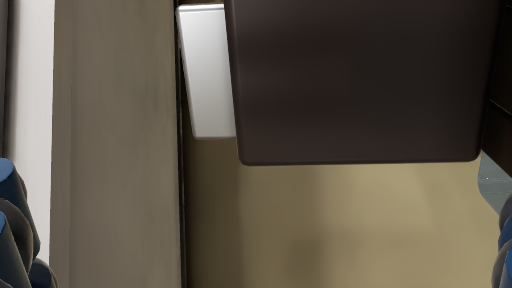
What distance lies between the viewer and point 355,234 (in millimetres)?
485

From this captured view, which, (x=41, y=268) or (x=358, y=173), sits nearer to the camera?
(x=41, y=268)

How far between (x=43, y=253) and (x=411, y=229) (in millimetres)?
399

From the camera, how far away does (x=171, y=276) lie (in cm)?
42.8

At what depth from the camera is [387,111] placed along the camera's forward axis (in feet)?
0.794

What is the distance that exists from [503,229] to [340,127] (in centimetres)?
15.2

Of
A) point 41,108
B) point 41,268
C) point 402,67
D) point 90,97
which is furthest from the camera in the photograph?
point 90,97

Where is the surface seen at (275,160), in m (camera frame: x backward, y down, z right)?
(-0.261, 0.010, 0.012)

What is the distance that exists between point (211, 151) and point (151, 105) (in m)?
0.128

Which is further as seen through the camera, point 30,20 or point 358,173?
point 358,173

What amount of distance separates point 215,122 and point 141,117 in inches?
4.81

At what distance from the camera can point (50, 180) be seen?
19.4cm

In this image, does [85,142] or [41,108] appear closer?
[41,108]

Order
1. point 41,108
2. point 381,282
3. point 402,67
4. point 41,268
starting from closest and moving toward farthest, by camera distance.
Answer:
point 41,268 → point 41,108 → point 402,67 → point 381,282

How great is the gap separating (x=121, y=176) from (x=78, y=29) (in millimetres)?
103

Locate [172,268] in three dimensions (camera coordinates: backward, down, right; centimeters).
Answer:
(-43.4, 12.4, -8.3)

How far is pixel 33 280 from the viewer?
10.6 centimetres

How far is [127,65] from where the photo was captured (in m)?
0.330

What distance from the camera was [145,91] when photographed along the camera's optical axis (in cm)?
37.6

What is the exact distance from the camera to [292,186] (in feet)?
1.627

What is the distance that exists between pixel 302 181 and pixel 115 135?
0.839 ft

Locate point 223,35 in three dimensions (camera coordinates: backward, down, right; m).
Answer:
(-0.236, -0.059, -0.018)

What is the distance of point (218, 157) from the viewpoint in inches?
19.86
